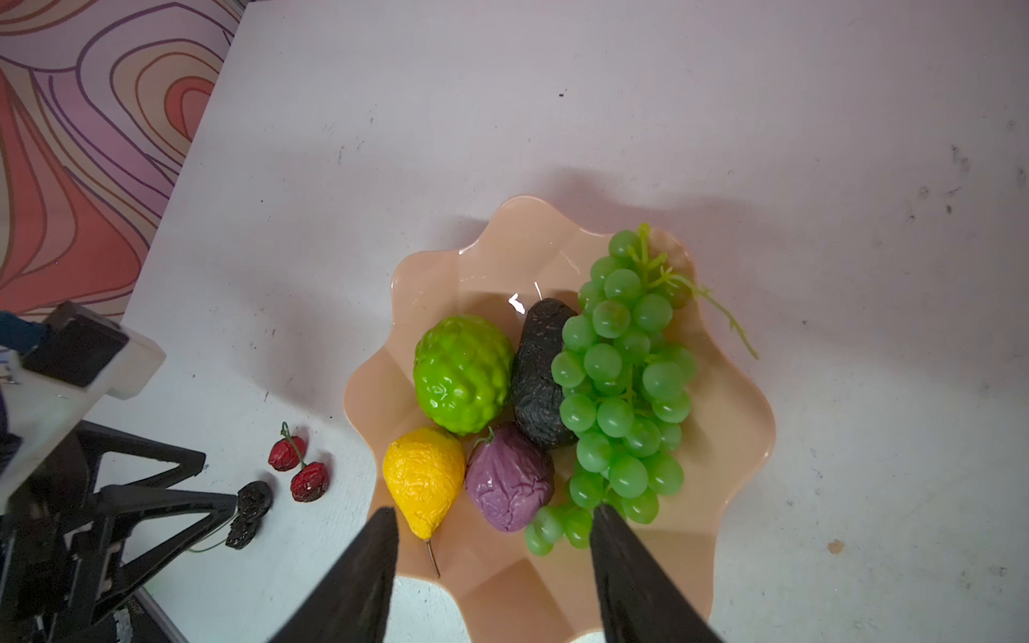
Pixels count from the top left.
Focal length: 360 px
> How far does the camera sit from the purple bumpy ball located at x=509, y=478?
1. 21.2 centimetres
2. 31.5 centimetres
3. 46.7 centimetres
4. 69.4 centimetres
1.
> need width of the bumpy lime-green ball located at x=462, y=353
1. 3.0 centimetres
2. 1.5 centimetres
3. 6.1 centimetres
3.
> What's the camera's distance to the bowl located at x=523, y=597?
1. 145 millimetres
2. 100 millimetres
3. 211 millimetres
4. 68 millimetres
3.
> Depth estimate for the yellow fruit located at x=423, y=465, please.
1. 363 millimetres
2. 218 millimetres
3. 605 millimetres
2.
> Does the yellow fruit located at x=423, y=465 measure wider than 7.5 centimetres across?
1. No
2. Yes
1.
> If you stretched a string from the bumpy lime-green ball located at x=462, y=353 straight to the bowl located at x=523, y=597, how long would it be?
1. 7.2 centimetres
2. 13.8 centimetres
2.
